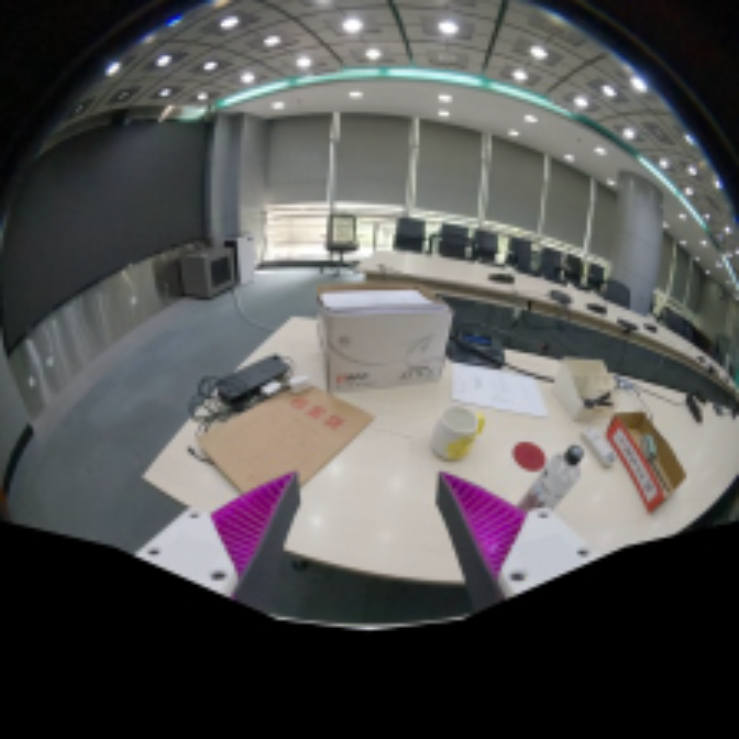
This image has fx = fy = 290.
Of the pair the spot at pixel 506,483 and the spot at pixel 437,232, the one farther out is the spot at pixel 437,232.
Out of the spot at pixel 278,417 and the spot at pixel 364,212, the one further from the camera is the spot at pixel 364,212.
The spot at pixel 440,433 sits 1.8 ft from the camera.
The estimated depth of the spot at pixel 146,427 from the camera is 4.8 ft.
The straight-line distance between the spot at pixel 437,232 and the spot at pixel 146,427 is 16.0 ft.
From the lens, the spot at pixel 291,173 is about 13.8 ft away.
